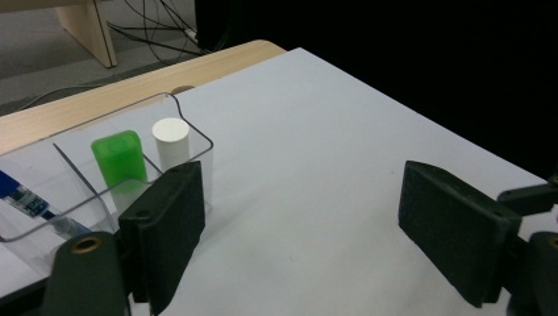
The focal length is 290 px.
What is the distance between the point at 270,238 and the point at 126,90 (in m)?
0.310

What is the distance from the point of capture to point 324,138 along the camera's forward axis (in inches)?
14.84

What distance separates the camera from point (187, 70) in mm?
471

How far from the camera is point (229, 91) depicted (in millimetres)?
415

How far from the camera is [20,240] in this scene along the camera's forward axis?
13.5 centimetres

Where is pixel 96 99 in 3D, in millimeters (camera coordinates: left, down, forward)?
(249, -80, 388)

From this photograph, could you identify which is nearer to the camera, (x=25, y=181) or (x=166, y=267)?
(x=166, y=267)

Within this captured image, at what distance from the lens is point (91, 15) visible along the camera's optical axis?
1.342 metres

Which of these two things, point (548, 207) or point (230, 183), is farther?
point (230, 183)

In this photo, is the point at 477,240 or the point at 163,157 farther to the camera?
the point at 163,157

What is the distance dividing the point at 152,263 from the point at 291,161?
0.908ft

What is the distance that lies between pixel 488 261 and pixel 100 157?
0.557ft

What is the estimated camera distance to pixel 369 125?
1.355ft

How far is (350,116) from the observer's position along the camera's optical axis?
421 millimetres

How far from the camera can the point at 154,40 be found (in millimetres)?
1786

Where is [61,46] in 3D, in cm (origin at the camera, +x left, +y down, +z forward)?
(123.5, -63.2, 160.7)

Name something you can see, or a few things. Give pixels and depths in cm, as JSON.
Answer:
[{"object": "green tube", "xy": [120, 158], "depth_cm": 15.5}, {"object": "blue-and-white pen", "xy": [21, 198], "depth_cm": 16.5}]

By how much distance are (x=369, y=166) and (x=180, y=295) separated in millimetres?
250
